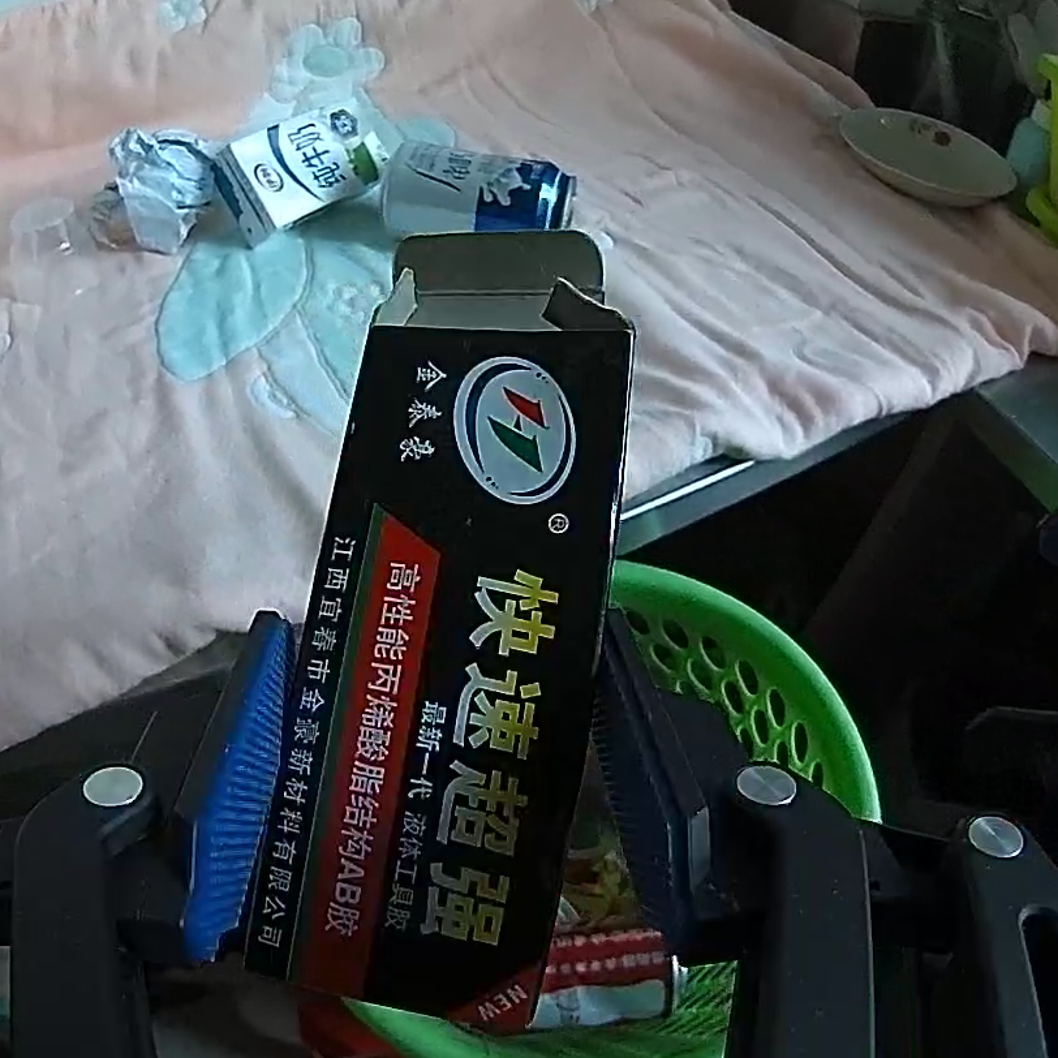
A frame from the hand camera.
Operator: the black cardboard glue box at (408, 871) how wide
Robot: around 4.2 centimetres
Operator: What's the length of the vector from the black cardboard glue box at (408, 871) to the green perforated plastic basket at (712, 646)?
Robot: around 33.3 centimetres
